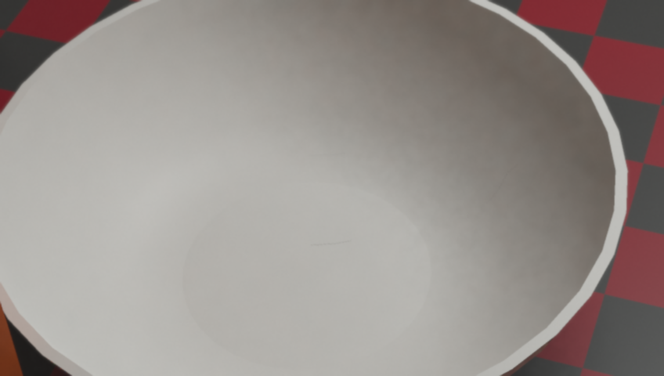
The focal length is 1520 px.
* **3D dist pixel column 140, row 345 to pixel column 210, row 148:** 0.077 m
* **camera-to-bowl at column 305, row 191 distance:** 0.455 m
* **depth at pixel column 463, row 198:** 0.445 m
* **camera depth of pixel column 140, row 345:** 0.410 m
